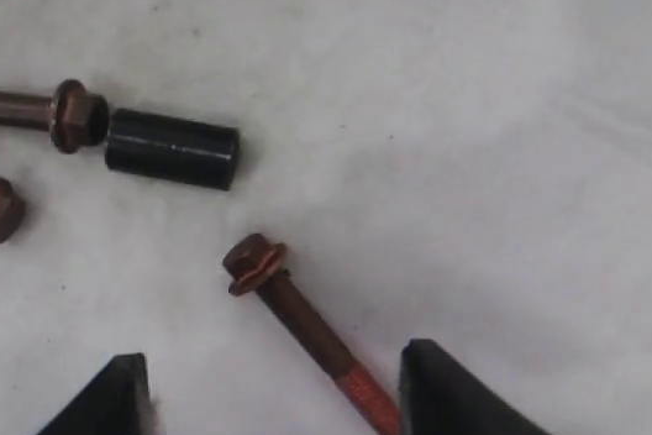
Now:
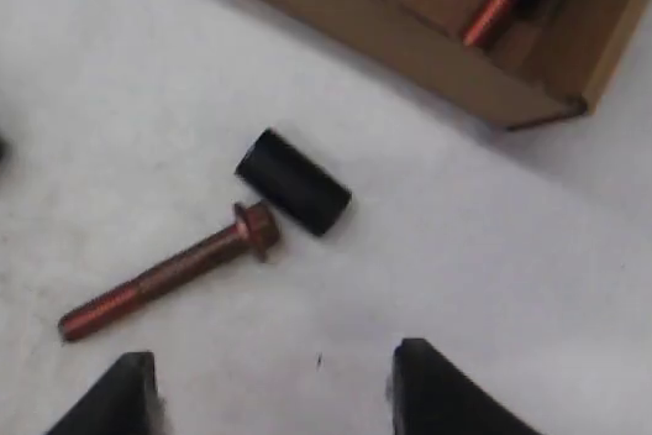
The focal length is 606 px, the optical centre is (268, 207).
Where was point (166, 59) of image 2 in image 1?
out of view
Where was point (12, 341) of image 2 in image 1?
out of view
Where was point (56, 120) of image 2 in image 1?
out of view
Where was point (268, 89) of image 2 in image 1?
out of view
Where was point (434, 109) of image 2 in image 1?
out of view
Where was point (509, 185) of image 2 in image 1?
out of view
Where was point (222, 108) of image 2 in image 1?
out of view
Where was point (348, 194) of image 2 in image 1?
moved
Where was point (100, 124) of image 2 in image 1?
out of view
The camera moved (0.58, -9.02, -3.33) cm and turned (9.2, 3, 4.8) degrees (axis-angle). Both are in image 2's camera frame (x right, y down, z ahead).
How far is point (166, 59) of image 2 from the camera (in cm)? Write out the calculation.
Match in image 1: out of view, so can't triangulate
Depth ≈ 18.9 cm
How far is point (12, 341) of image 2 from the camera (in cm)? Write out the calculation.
Match in image 1: out of view, so can't triangulate
Depth ≈ 19.0 cm
